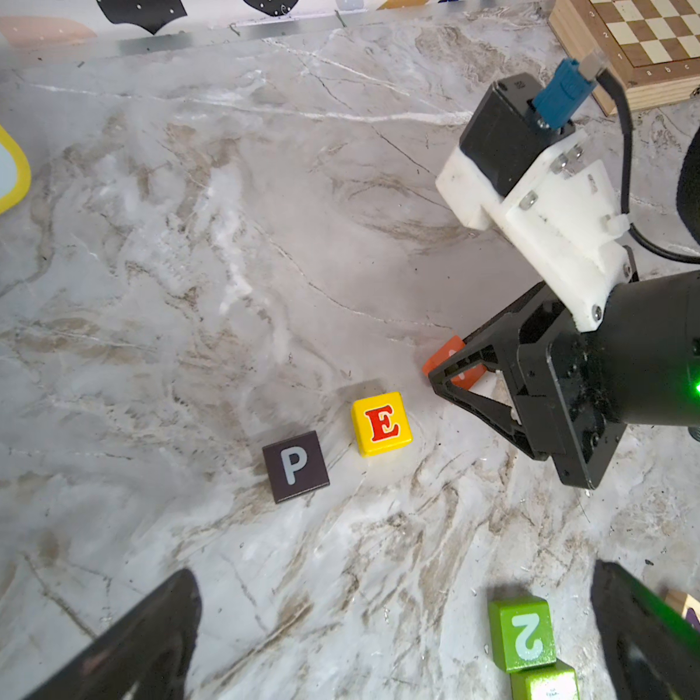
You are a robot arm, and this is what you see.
**Check: the block near (521, 628) lies to the left of the end effector? Answer yes or no.**
No

**The block near (521, 628) — how far ahead of the fingertips along the approach axis? Answer in a sentence.**
Projected onto the approach axis, the distance from the fingertips to the block near (521, 628) comes to 65 mm.

